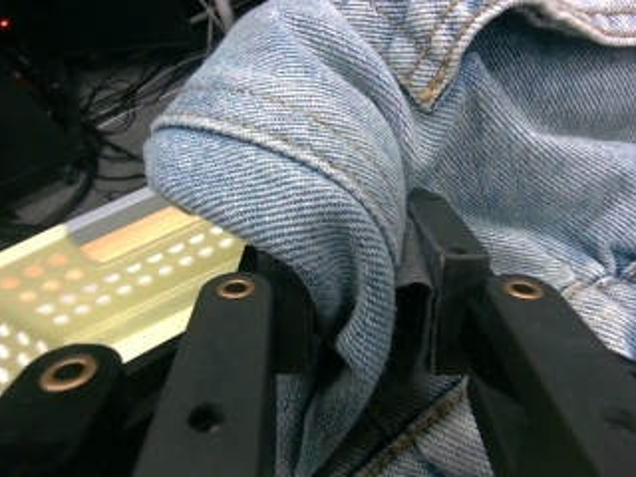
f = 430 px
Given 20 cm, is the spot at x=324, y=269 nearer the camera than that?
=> yes
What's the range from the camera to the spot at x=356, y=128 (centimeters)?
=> It's roughly 9.0 cm from the lens.
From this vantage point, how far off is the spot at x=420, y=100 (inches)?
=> I'd say 4.4 in.
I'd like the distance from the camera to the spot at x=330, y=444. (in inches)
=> Depth: 3.7 in.
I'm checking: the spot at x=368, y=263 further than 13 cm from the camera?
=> no
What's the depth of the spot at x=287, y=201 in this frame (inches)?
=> About 3.2 in from the camera.
